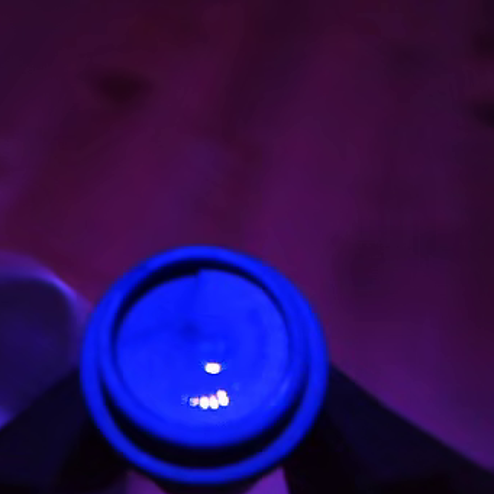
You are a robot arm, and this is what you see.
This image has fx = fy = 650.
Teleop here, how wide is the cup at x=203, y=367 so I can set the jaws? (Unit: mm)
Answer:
Approx. 32 mm.
